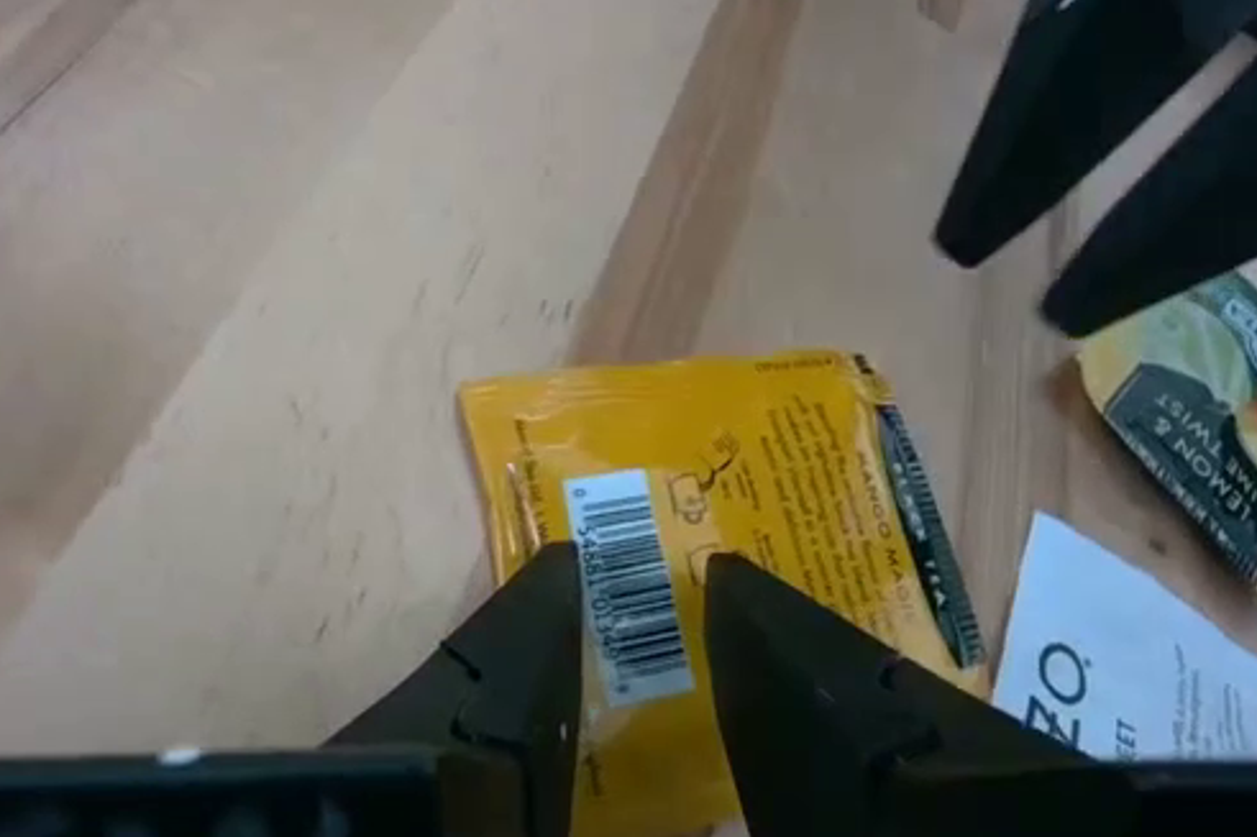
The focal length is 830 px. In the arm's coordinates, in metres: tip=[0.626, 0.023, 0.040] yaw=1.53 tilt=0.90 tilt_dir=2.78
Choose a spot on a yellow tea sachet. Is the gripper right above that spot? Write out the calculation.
Yellow tea sachet: at (776, 485)
Where the gripper would land: (640, 592)
Offset right in the picture ≈ 0.021 m
Offset up in the picture ≈ 0.018 m
Picture right, in the arm's axes = (cos(yaw), sin(yaw)) = (cos(1.53), sin(1.53)) = (0.041, 0.999)
Picture up, in the arm's axes = (-sin(yaw), cos(yaw)) = (-0.999, 0.041)
Move = offset right × picture right + offset up × picture up = 0.021 × (0.041, 0.999) + 0.018 × (-0.999, 0.041) = (-0.017, 0.022) m
Goal = tip + move = (0.626, 0.023) + (-0.017, 0.022) = (0.609, 0.045) m
Distance to move = √((-0.017)² + 0.022²) = 0.028 m
Lined up (within 0.02 m)? 0.028 ≥ 0.02, so no
